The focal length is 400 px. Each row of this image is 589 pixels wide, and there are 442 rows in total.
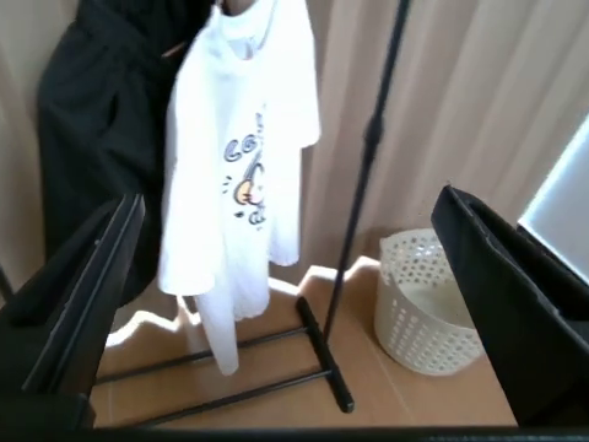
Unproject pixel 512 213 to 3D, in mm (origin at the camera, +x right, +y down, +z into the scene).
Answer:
(836, -31, 1598)

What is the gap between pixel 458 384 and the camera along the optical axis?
127.3 cm

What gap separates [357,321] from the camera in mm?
1414

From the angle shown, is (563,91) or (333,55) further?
(563,91)

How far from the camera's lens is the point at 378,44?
2.914 feet

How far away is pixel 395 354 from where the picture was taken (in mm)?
1252

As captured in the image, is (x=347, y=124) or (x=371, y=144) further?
(x=347, y=124)

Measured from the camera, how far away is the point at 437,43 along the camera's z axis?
93.7 cm

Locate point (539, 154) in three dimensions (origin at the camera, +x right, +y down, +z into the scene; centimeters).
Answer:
(81.8, -22.5, 139.6)

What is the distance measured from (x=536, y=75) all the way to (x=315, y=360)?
103.7cm

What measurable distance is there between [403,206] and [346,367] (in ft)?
1.813

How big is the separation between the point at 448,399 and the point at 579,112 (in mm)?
987

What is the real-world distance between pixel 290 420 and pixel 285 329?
0.288 m

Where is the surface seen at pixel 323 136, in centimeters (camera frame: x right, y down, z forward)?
(7.3, -22.1, 104.8)

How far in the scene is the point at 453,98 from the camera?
1087 millimetres

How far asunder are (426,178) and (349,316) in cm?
54.0

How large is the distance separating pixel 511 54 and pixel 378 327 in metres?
0.836

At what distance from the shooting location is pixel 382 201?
1291mm

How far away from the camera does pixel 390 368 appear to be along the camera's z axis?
128.8 centimetres

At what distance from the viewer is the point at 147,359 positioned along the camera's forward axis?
1.179 metres
